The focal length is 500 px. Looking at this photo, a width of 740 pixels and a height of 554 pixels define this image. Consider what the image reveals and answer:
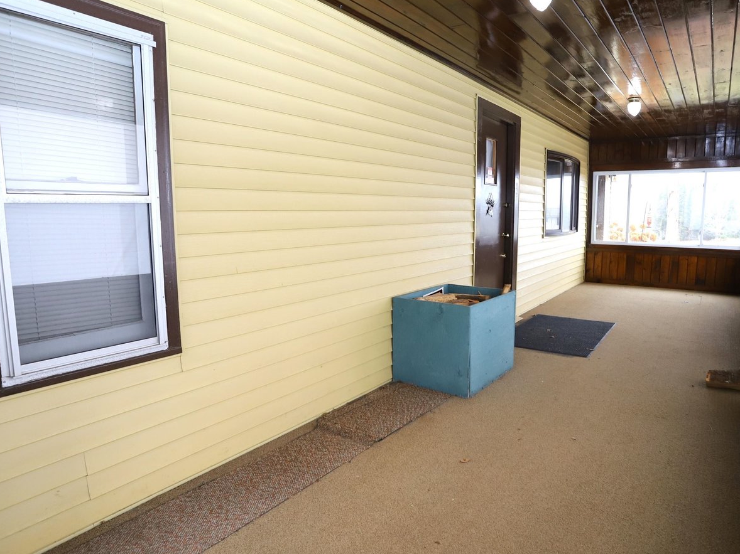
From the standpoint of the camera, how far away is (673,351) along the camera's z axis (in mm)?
4672

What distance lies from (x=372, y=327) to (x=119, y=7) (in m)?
2.36

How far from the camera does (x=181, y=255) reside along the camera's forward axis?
7.90 ft

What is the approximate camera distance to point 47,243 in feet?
6.55

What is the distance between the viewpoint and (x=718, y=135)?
754cm

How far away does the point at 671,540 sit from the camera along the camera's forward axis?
197 cm

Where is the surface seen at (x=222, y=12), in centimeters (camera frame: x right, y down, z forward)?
(-72, -130, 252)

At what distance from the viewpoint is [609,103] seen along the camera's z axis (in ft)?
18.5

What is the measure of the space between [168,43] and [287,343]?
1645 mm

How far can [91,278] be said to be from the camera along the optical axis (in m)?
2.14

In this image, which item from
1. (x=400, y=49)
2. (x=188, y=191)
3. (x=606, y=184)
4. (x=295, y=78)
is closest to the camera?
(x=188, y=191)

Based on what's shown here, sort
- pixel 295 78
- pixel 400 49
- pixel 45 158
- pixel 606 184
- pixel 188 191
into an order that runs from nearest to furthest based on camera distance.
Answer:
pixel 45 158
pixel 188 191
pixel 295 78
pixel 400 49
pixel 606 184

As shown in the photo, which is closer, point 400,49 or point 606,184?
point 400,49

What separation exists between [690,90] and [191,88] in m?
4.99

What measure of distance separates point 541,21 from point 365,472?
3042 millimetres

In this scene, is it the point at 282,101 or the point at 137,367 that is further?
the point at 282,101

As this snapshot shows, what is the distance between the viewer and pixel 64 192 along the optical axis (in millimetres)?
2014

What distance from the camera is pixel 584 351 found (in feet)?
15.3

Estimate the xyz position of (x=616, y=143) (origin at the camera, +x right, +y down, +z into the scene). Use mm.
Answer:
(4250, -2300, 8315)

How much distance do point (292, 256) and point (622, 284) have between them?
7.45 m

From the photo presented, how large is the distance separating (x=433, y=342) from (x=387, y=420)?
72 cm

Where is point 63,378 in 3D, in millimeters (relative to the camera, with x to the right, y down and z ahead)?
(-1196, 397, 2040)
